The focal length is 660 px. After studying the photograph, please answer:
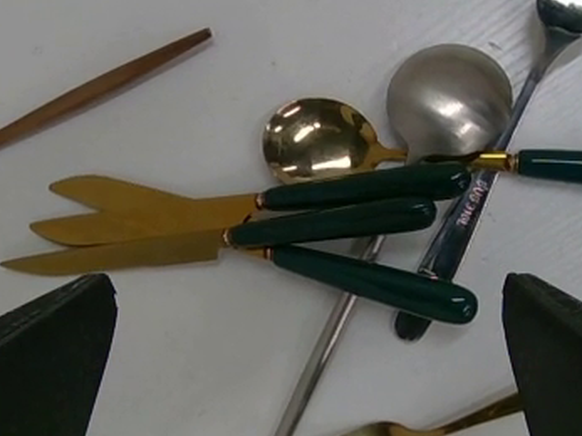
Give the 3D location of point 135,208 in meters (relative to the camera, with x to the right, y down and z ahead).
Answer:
(-0.068, -0.004, 0.292)

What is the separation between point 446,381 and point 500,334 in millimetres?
28

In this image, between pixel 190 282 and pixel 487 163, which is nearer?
pixel 487 163

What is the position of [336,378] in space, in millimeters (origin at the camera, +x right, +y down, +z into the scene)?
(19, 66, 269)

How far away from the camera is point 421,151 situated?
0.254 m

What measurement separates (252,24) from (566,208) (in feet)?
0.503

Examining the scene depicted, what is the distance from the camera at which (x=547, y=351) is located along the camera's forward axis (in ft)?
0.386

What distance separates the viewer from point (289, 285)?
0.908 feet

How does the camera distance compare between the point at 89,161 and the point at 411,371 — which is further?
the point at 89,161

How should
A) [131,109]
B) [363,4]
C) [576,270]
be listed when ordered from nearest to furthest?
[576,270]
[363,4]
[131,109]

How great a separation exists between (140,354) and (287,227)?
0.092 meters

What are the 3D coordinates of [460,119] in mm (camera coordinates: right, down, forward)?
(66, -38, 251)

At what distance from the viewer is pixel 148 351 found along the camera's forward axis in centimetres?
29.0

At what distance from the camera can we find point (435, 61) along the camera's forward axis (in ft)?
0.848

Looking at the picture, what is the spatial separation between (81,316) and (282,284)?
0.482 ft

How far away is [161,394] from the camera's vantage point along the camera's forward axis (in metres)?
0.287

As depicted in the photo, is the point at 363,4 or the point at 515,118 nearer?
the point at 515,118

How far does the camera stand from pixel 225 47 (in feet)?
0.954

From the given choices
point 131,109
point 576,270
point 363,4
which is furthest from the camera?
point 131,109

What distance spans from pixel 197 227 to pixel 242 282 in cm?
3.0

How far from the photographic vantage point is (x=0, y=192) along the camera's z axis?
313 millimetres

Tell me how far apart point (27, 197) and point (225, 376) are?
125 mm

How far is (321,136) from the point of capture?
25.8 centimetres
